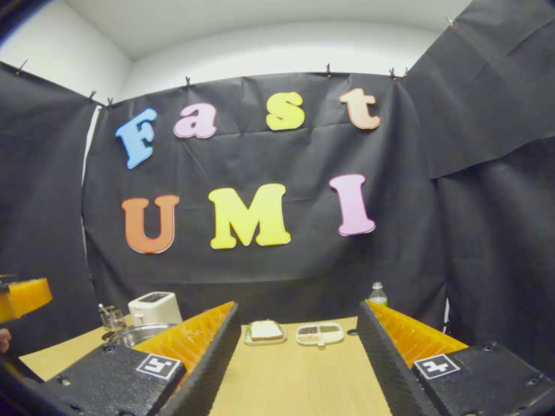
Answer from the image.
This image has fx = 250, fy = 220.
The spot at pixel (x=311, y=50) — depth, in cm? 163.3 cm
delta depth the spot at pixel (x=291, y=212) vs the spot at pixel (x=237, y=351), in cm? 44.9 cm
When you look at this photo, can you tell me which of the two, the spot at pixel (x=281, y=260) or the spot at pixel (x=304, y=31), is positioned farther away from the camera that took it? the spot at pixel (x=304, y=31)
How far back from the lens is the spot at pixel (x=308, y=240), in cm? 105.3 cm
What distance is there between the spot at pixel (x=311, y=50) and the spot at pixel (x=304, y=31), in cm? 39.5 cm
